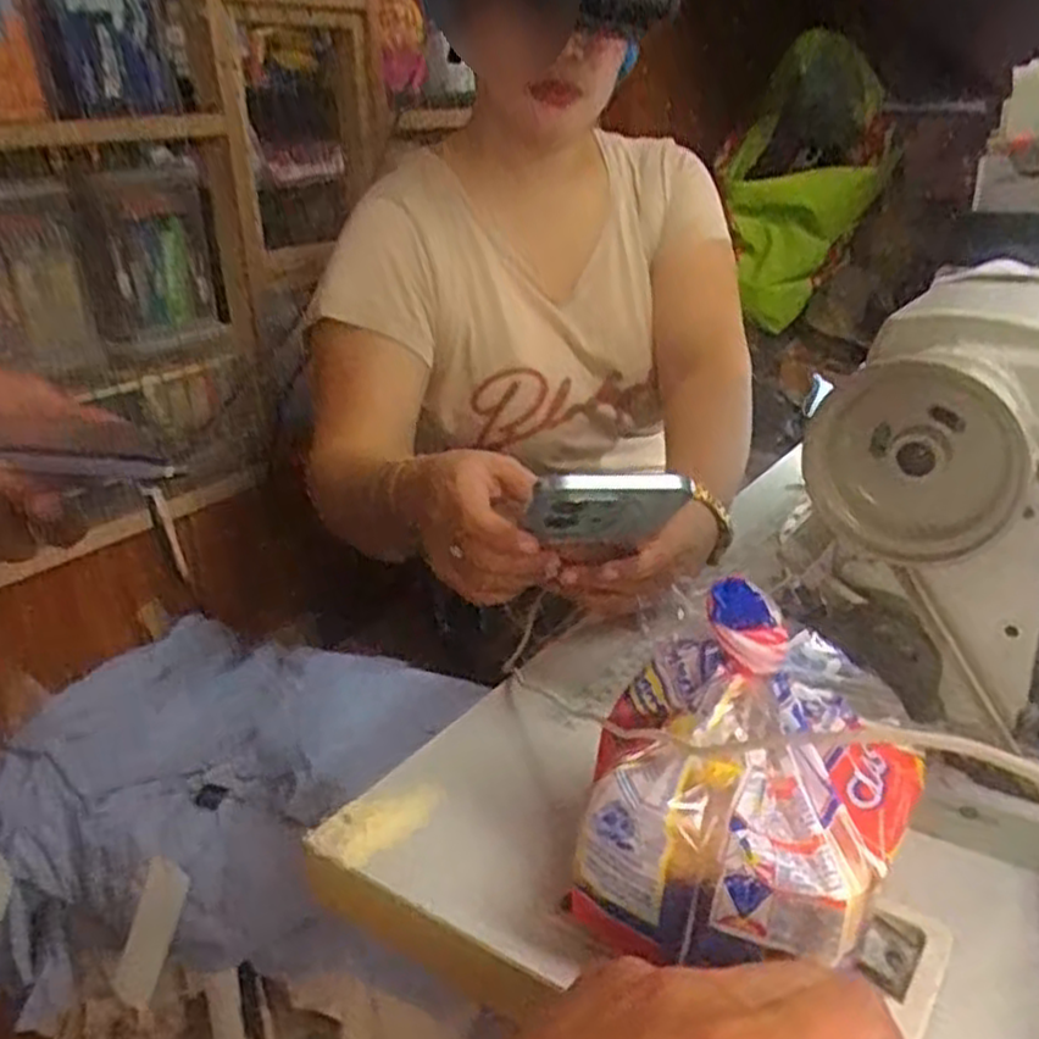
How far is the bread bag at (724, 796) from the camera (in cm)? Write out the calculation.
Edge pixels: (736, 578), (736, 965)
Actual size ≈ 15.2 cm
Apparent size = 965 − 578 = 387 px
Focal length ≈ 910 px
Distance from the camera = focal length × actual size ÷ apparent size = 910 × 15.2 ÷ 387 = 35.7 cm
